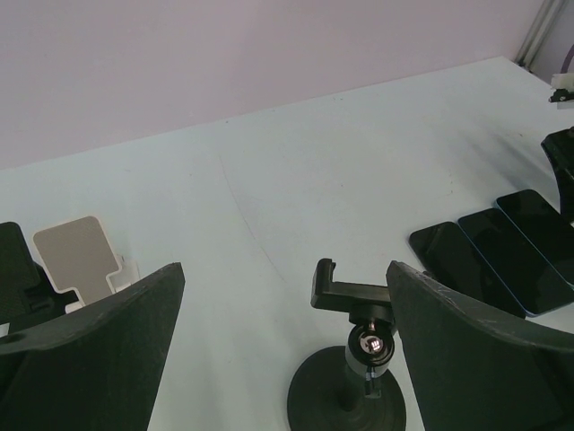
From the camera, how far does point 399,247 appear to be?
0.457 metres

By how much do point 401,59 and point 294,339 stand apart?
23.13 inches

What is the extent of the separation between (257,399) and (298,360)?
0.055 metres

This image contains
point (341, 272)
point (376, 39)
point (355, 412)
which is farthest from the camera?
point (376, 39)

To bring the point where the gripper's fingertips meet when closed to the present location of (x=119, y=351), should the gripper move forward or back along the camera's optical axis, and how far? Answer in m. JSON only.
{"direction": "back", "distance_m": 0.058}

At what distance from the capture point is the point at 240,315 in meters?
0.402

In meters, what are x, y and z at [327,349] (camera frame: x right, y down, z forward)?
(0.040, 0.138, 0.367)

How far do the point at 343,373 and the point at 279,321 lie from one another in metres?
0.091

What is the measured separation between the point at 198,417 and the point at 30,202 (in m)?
0.415

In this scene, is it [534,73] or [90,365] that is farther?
[534,73]

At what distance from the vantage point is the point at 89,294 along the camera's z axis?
0.358m

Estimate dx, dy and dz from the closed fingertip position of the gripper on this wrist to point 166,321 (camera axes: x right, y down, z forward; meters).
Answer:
(-0.043, 0.019, -0.024)

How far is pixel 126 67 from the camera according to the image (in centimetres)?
52.2

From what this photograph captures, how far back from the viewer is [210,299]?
41.5 cm

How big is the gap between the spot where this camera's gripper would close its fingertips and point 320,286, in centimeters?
6.5

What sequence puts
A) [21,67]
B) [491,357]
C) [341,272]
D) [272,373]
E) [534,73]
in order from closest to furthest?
[491,357] < [272,373] < [341,272] < [21,67] < [534,73]

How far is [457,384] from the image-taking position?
0.087 metres

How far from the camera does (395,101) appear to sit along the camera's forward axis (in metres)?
0.669

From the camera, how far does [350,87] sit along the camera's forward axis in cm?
69.7

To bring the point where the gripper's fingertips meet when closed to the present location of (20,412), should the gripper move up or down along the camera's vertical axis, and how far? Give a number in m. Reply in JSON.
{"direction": "down", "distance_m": 0.016}

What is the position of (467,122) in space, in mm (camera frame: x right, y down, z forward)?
(319, -172, 625)

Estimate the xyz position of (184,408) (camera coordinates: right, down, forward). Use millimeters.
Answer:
(-104, 186, 341)

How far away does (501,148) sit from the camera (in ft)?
1.892

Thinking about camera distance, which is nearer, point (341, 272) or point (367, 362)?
point (367, 362)

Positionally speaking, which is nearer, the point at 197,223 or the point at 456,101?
the point at 197,223

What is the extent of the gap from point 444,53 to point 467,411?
2.608 ft

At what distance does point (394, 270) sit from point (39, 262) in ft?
1.210
